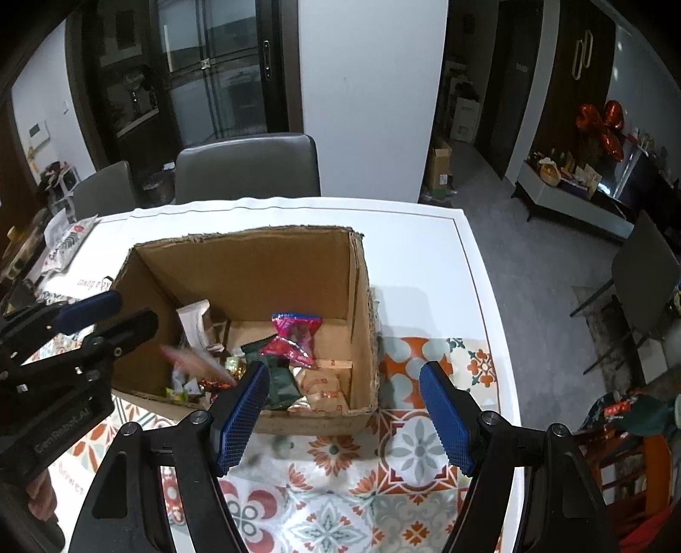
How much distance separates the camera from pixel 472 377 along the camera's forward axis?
0.287 m

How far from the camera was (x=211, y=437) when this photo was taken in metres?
0.064

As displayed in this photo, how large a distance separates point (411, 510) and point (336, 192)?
1381 millimetres

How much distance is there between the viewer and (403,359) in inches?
11.96

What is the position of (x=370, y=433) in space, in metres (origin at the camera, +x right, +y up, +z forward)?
(0.028, -0.150, 0.252)

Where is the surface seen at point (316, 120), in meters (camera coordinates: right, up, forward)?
(-0.129, 0.791, 1.013)

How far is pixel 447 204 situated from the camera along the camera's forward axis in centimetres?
146.3

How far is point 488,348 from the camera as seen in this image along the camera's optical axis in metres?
0.312

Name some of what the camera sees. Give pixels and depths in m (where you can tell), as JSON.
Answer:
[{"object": "open cardboard box", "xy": [256, 272], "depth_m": 0.249}, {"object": "pink packet", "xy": [294, 332], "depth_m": 0.278}, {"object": "patterned cloth", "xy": [426, 443], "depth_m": 0.243}, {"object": "printed bag", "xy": [68, 243]}]

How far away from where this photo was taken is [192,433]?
0.061 meters

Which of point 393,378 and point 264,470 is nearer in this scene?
point 264,470

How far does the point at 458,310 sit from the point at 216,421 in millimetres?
343

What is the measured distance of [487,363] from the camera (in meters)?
0.296

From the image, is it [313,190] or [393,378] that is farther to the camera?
[313,190]

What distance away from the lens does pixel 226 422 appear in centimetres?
7.0

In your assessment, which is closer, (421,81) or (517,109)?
(421,81)

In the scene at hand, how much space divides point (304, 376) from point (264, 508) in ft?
0.521

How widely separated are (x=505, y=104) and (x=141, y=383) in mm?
3210
